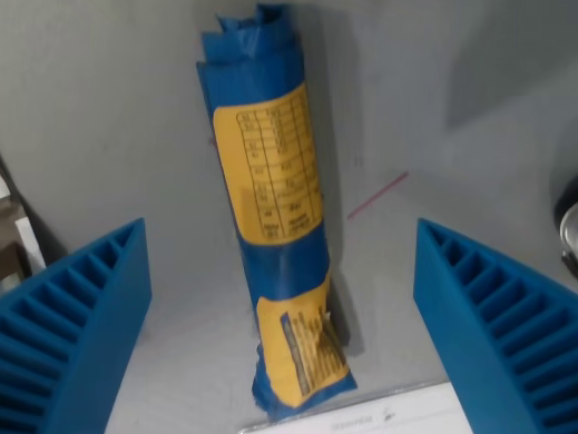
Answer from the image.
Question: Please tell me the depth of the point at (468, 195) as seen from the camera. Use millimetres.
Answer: 261 millimetres

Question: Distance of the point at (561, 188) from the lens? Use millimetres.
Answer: 260 millimetres

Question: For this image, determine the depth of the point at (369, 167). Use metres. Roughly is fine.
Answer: 0.26 metres

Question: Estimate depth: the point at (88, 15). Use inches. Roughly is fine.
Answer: 9 inches

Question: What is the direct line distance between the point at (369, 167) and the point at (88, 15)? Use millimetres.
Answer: 114 millimetres

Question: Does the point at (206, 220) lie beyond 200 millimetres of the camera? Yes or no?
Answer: Yes

